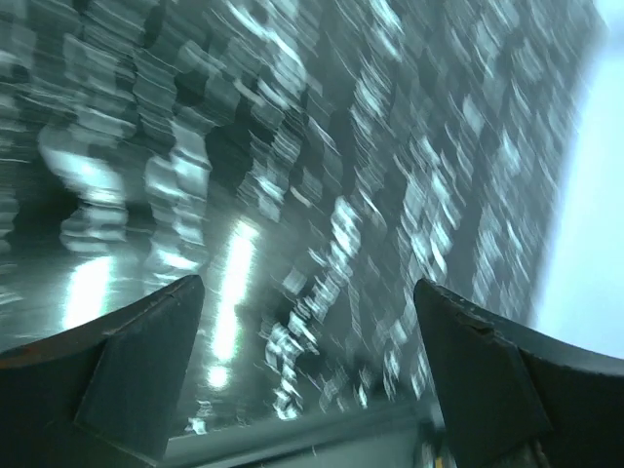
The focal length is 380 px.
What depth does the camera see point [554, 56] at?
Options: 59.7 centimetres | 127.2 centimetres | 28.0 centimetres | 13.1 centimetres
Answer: 59.7 centimetres
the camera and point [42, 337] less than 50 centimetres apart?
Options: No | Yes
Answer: Yes
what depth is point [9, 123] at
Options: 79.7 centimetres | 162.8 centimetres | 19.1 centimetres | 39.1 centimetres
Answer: 19.1 centimetres
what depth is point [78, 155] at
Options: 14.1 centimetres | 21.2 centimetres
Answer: 21.2 centimetres
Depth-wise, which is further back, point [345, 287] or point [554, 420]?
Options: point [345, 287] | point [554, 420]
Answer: point [345, 287]
